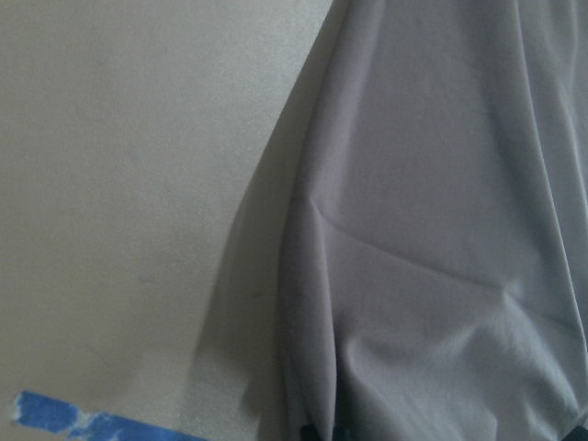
Which lies at the greater depth: point 47,406 or point 509,357? Point 509,357.
In terms of distance from the camera, does point 559,333 exceed point 196,46? Yes.
Is point 190,166 or is point 342,36 the farther one from the camera? Point 342,36.
